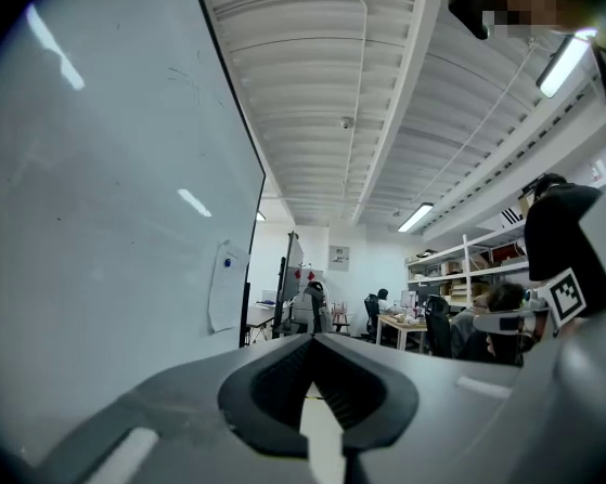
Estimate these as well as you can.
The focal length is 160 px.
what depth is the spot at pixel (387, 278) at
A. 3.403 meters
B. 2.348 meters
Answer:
A. 3.403 meters
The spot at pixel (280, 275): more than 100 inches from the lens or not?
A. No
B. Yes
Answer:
A. No
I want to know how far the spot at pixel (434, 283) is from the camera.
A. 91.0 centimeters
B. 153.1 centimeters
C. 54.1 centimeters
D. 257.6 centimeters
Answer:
D. 257.6 centimeters
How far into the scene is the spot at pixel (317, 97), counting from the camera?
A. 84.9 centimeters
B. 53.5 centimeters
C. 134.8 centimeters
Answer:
C. 134.8 centimeters
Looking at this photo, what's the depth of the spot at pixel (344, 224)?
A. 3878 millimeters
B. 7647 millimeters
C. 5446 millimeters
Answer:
A. 3878 millimeters
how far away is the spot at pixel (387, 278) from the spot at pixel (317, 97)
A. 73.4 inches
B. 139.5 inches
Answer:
B. 139.5 inches
